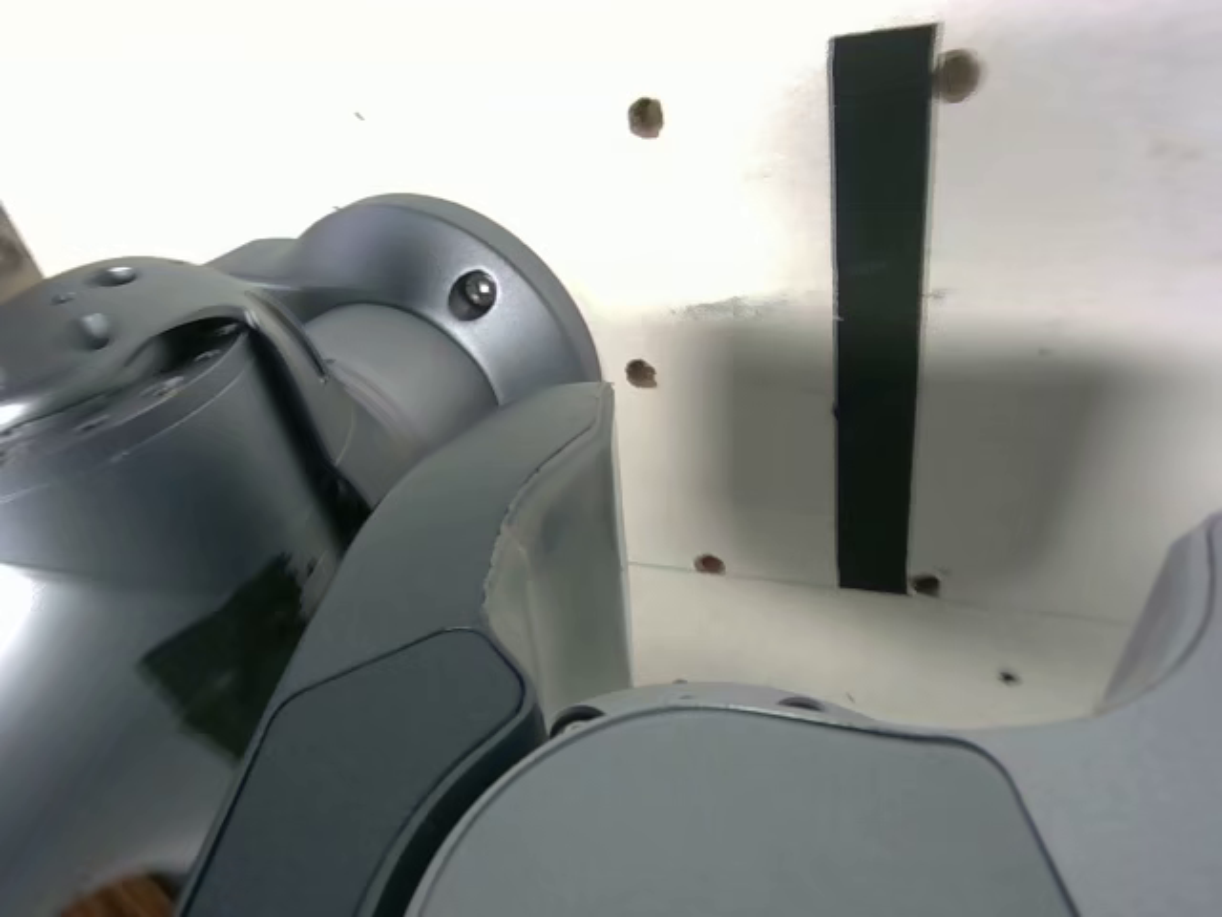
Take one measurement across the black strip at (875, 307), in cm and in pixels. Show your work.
Physical size ≈ 2.0 cm
Endpoints: (836, 306), (923, 309)
Size in the image = √((923 - 836)² + (309 - 306)²) = 87 px
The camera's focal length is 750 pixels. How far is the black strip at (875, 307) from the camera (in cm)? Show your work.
Depth = focal length × physical size / size in the image = 750 × 2.0 / 87 = 17.2 cm
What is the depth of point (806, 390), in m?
0.194
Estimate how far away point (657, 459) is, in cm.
22.3
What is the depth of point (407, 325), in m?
0.189
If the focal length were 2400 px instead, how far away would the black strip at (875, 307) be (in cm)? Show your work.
Depth = focal length × physical size / size in the image = 2400 × 2.0 / 87 = 55.2 cm
